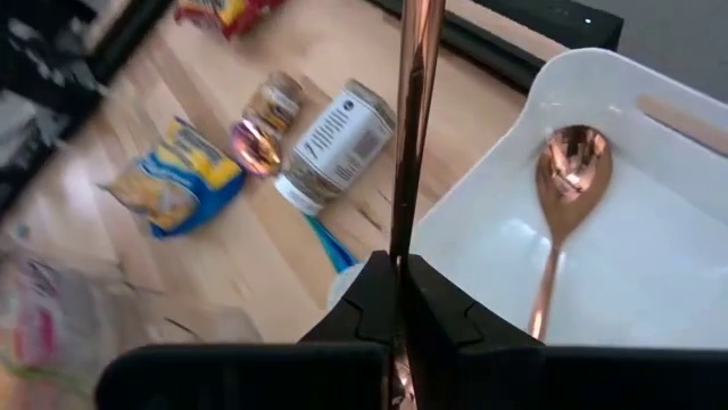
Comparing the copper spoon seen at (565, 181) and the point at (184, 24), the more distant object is the point at (184, 24).
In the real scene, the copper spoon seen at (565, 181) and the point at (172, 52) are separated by 52.1 cm, point to point.
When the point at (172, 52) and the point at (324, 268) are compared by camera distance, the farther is the point at (172, 52).
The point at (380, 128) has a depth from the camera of 29.2 cm.
